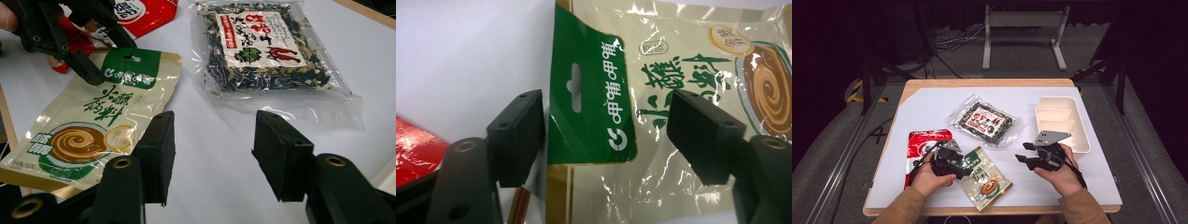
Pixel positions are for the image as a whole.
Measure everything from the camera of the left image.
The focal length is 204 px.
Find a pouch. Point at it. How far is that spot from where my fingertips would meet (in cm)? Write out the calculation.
Where the fingertips would meet: at (213, 123), depth ≈ 11.2 cm
Pouch: at (89, 126), depth ≈ 19.7 cm
Ahead = object depth - fingertip depth = 19.7 - 11.2 = 8.5 cm
Right of the fingertips ≈ -11.5 cm
Down from the fingertips ≈ 0.8 cm
Straight-line distance = √(ahead² + right² + down²) = √(8.5² + (-11.5)² + 0.8²) = 14.3 cm
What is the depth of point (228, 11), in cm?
31.2
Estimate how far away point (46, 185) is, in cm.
17.1
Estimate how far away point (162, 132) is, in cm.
8.3
